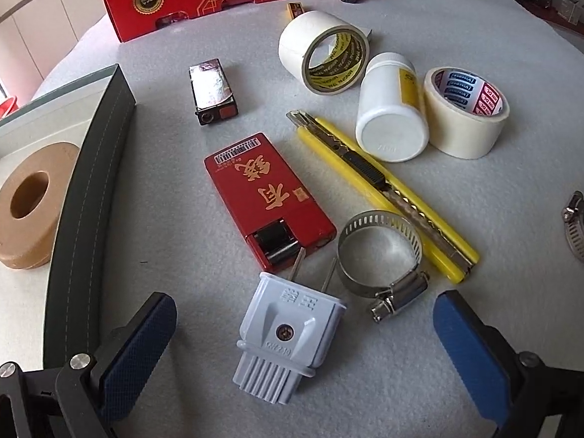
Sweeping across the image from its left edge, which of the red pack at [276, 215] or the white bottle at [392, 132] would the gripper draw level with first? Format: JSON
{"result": "the red pack"}

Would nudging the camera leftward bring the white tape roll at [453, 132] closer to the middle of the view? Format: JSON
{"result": "no"}

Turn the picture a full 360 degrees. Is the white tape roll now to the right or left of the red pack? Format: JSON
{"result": "right"}

